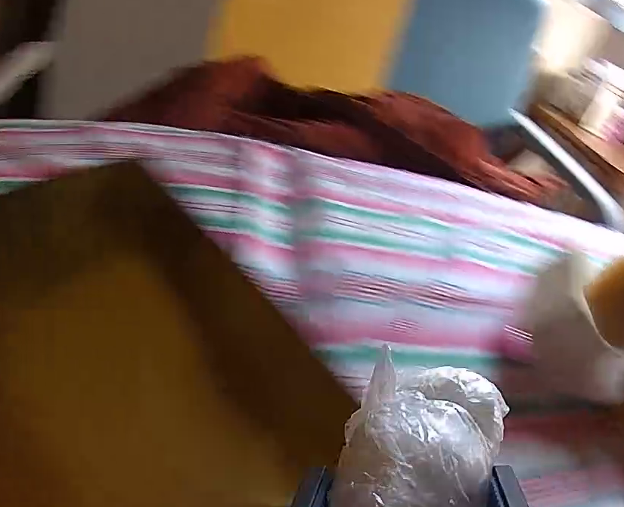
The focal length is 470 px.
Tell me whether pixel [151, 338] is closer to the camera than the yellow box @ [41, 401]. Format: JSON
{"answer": false}
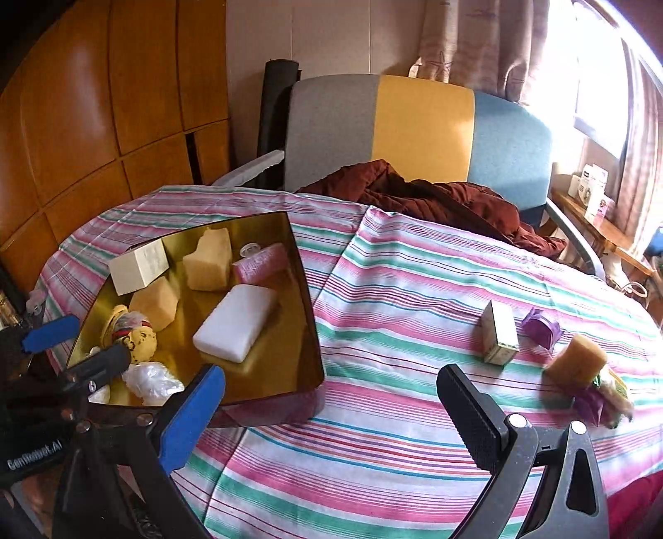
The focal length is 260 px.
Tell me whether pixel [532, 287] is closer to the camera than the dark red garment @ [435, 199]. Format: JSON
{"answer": true}
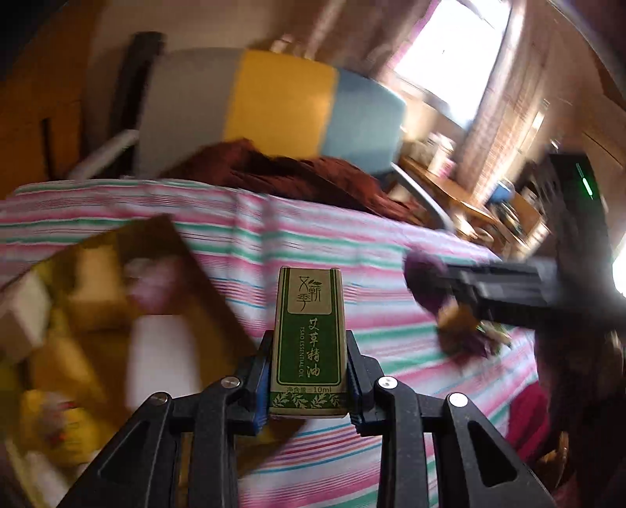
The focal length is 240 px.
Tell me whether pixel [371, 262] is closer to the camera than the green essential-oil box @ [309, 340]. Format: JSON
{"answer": false}
